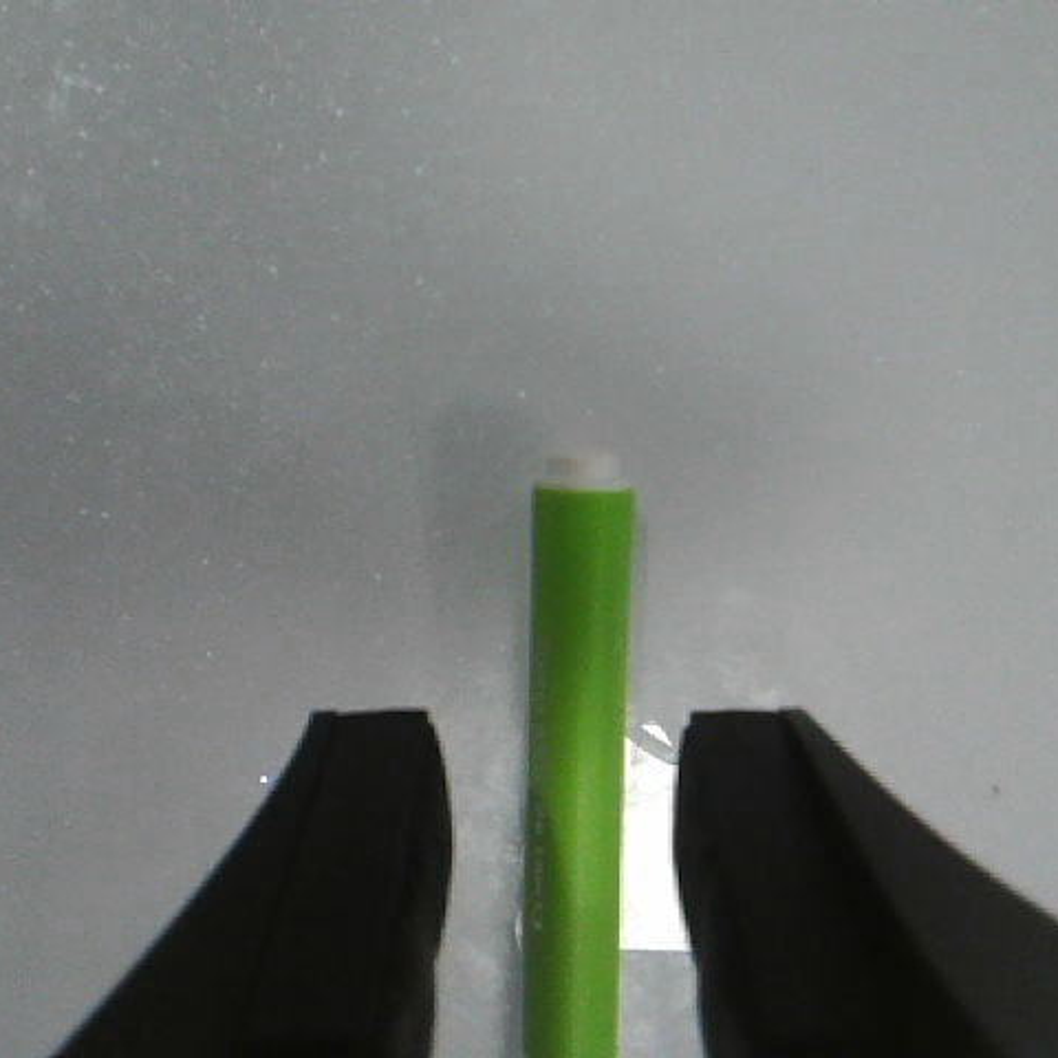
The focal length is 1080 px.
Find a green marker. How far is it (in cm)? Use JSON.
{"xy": [583, 505], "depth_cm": 16.2}
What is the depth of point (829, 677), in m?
0.177
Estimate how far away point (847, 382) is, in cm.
17.3
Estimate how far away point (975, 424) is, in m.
0.176
